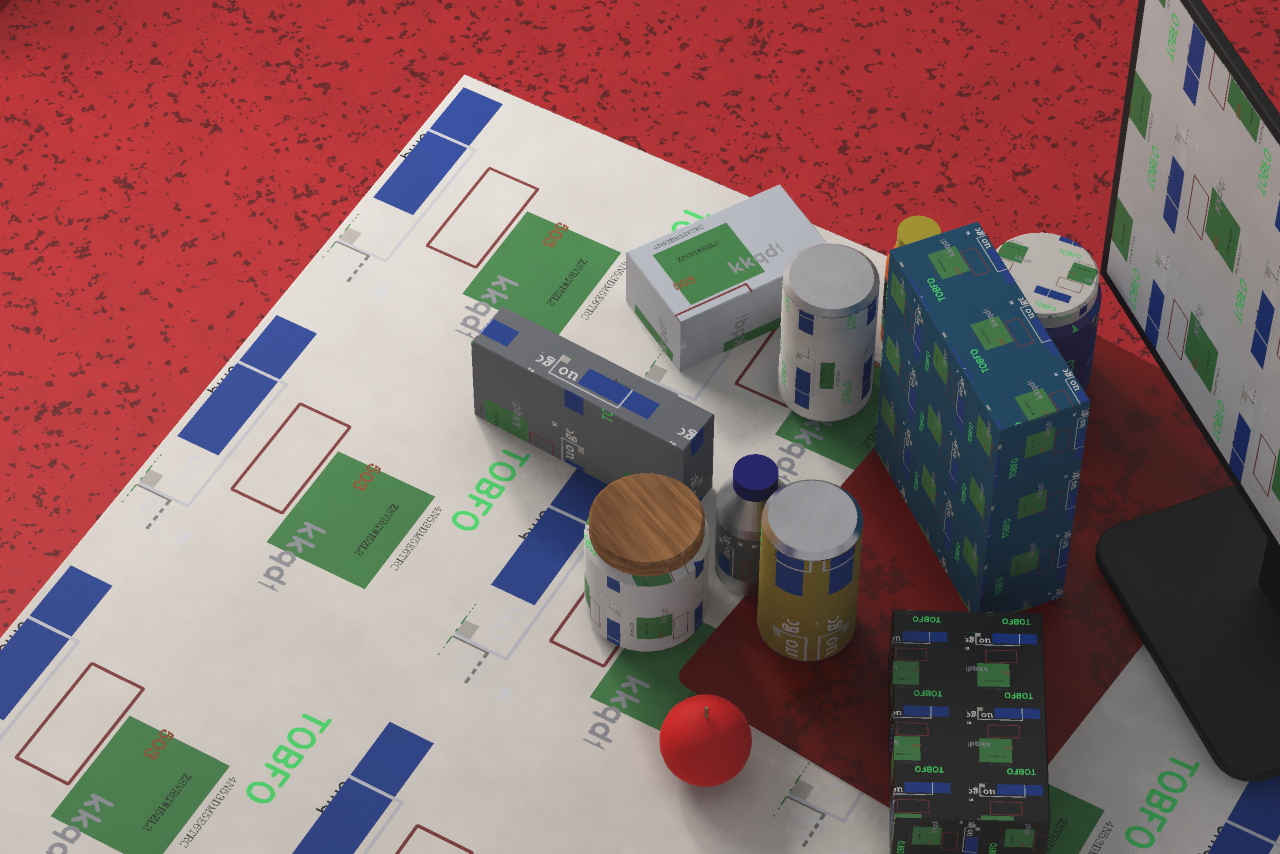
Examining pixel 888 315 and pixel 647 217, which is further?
pixel 647 217

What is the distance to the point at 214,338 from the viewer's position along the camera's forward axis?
3865 millimetres

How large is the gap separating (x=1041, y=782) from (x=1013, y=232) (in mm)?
1436

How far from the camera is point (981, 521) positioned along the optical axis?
104.38 inches

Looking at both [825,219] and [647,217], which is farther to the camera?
[825,219]

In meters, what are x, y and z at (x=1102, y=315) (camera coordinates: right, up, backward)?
(0.442, 0.107, -3.885)

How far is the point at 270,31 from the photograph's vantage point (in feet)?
13.495

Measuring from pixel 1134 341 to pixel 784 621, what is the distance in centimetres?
126.4

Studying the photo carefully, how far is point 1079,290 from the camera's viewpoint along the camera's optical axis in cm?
276.6

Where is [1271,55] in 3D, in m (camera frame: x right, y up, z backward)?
(0.637, 0.375, -4.096)

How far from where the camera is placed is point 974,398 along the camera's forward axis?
2.588 m

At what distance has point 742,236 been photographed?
2871 millimetres

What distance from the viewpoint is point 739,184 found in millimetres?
3987

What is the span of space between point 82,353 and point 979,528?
1.417 m

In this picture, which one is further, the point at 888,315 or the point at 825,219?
the point at 825,219

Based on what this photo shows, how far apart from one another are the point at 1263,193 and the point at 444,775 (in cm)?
65.1

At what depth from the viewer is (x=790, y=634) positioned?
8.808 ft

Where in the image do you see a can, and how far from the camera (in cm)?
(809,570), 262.5 cm
